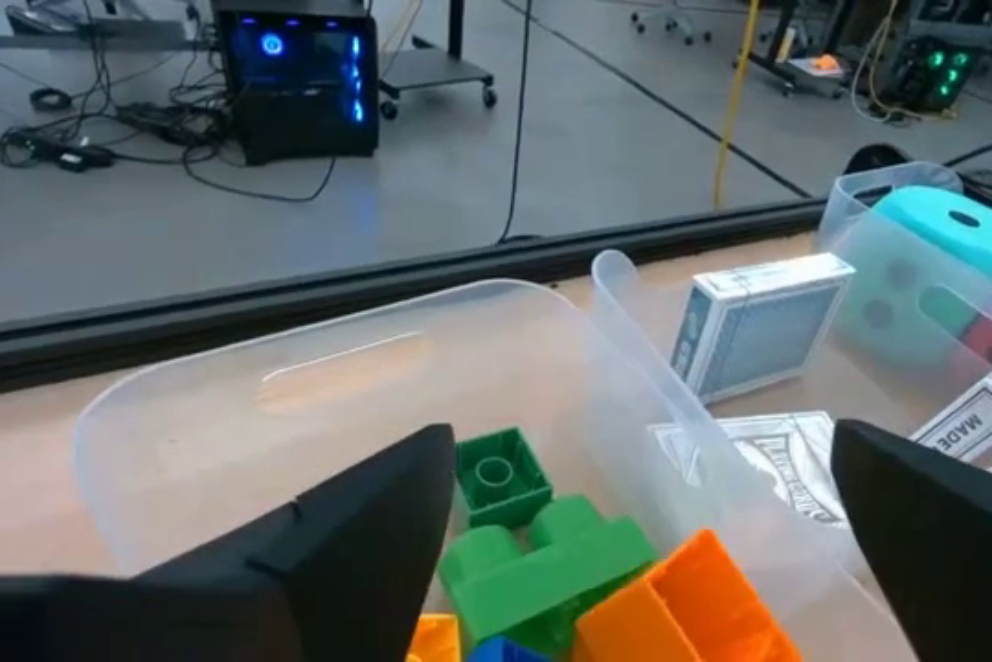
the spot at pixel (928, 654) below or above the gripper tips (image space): Below.
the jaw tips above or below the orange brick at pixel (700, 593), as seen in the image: Above.
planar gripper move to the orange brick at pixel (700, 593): Right: 2.0 centimeters; down: 6.0 centimeters.
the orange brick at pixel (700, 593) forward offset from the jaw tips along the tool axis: 2.6 centimeters.
